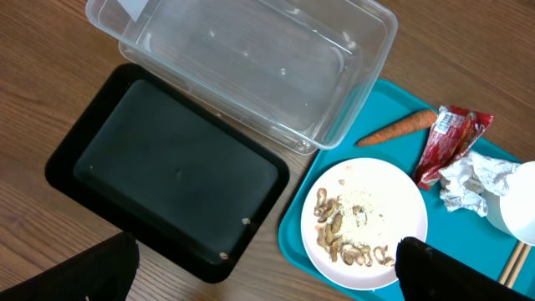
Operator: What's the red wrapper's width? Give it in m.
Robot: About 0.056 meters
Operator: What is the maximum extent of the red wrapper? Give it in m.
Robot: About 0.119 meters
